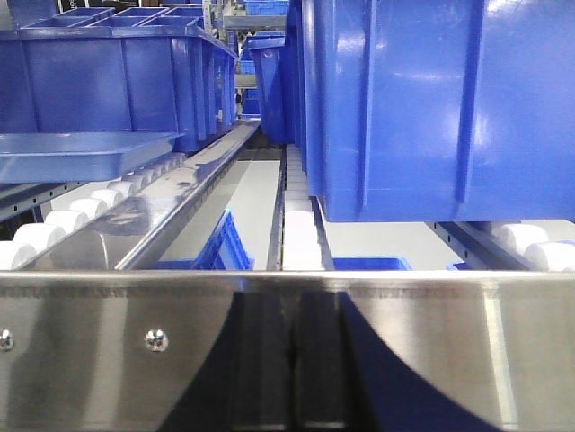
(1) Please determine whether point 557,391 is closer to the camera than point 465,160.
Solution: yep
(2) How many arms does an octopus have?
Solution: An octopus has eight arms.
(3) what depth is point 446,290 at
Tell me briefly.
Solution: Along the camera's viewing axis, point 446,290 is 179 mm out.
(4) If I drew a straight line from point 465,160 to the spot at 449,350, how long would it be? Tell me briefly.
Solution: Point 465,160 and the spot at 449,350 are 150 mm apart.
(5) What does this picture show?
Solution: Plastic bins and a shallow tray rest on a metal rack with rows of rollers, seen from just in front of its metal front edge.
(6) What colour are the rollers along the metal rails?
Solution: White
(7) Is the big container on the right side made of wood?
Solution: No, it looks like plastic.
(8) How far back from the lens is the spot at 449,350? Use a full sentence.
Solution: The estimated depth of the spot at 449,350 from the camera is 181 mm.
